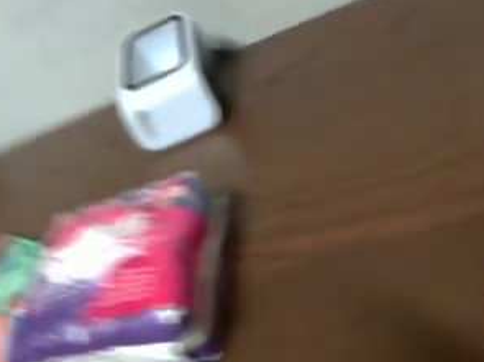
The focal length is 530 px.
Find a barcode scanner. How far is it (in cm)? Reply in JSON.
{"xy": [168, 84], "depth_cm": 48.9}
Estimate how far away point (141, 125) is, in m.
0.507
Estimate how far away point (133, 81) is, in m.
0.523
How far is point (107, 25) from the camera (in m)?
0.638
